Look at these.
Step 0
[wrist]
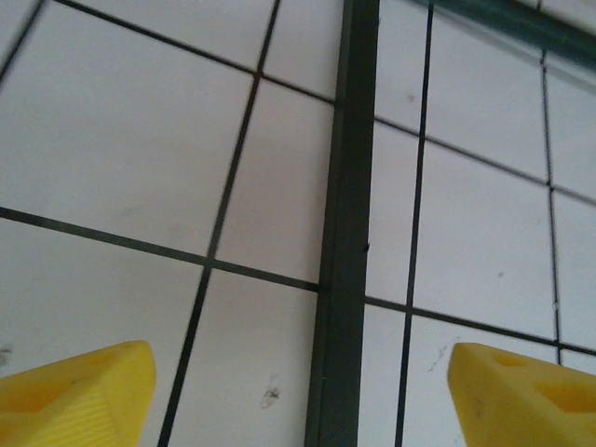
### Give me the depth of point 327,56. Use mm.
Point 327,56 has a depth from the camera of 206 millimetres.

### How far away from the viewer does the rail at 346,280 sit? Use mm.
Relative to the camera, the rail at 346,280 sits at a depth of 167 millimetres.

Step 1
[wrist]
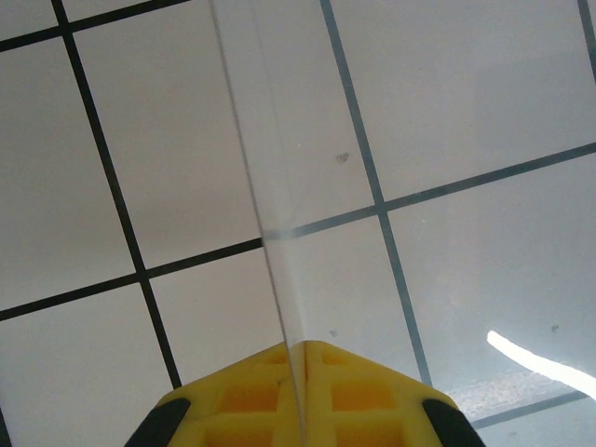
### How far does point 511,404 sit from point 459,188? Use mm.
Straight-line distance, point 459,188 to point 511,404: 95 millimetres.

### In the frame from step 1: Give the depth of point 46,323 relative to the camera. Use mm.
The distance from the camera to point 46,323 is 148 millimetres.

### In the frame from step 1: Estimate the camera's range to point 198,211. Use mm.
The picture puts point 198,211 at a depth of 147 millimetres.

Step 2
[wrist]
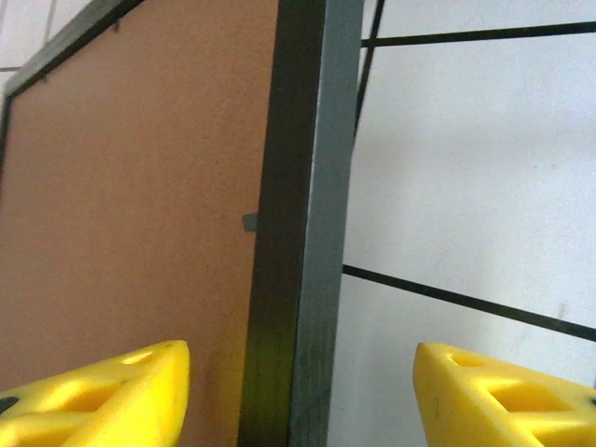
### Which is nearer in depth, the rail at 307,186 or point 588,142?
In the comparison between the rail at 307,186 and point 588,142, the closer to the camera is the rail at 307,186.

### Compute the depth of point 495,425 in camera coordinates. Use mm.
In this image, the depth of point 495,425 is roughly 58 millimetres.

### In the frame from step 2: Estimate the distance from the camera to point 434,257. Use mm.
The camera is separated from point 434,257 by 138 millimetres.

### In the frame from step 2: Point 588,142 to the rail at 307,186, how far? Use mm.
A straight line from point 588,142 to the rail at 307,186 would be 103 millimetres long.

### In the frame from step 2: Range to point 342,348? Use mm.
By my estimate, point 342,348 is 152 millimetres from the camera.

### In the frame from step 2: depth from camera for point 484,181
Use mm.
Measured from the camera, point 484,181 is 133 millimetres away.

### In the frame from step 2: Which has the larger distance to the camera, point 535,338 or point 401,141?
For point 535,338 versus point 401,141, the deeper object is point 401,141.

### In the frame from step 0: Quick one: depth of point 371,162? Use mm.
The camera is separated from point 371,162 by 197 millimetres.

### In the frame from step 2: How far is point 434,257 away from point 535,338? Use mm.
The segment joining point 434,257 and point 535,338 has a length of 41 millimetres.

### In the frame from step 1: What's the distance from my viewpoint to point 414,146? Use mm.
The z-distance from the camera to point 414,146 is 147 millimetres.

